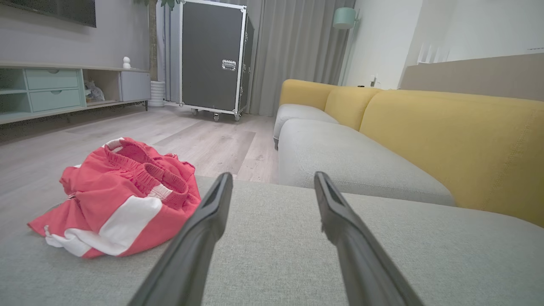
[INFO] range to the surface at (287, 54): 3.41 meters
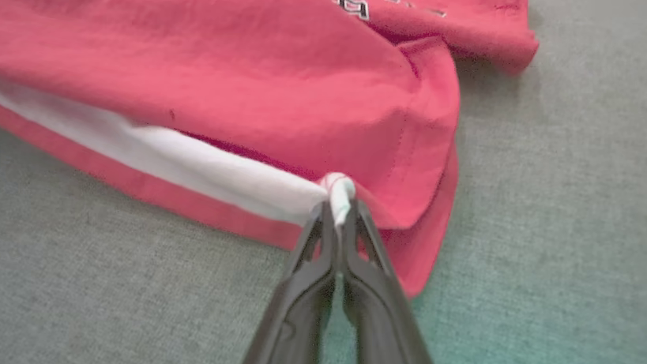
[INFO] range to the surface at (110, 320): 0.13 meters
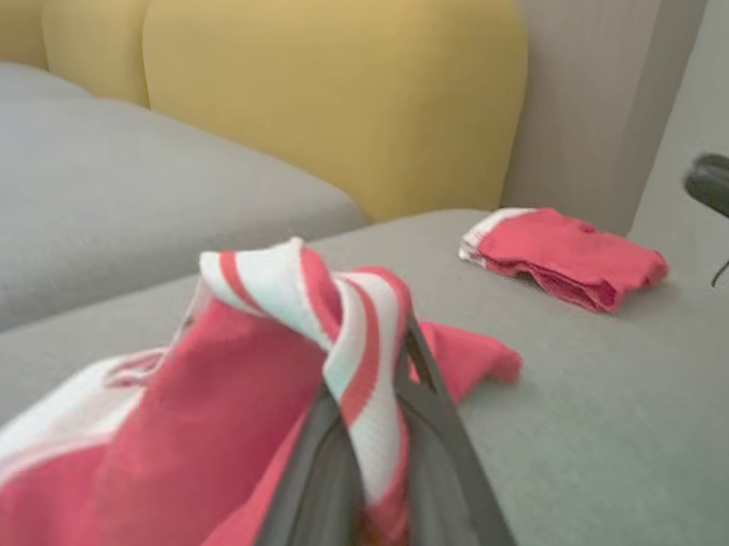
[INFO] range to the surface at (664, 323): 0.38 meters
